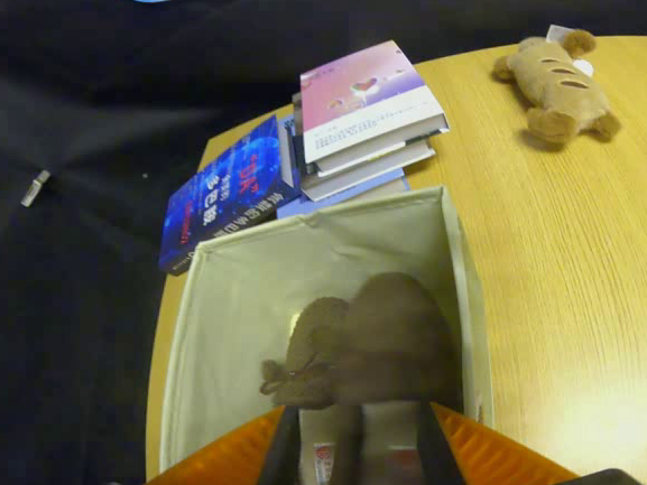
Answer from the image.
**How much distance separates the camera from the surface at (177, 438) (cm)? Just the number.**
20.2

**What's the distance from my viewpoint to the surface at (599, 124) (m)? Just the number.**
0.318

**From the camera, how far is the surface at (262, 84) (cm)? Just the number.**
68.1

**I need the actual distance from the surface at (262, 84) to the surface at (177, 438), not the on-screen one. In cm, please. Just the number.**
70.6

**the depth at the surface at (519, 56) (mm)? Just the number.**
399

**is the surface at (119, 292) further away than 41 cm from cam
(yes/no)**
yes

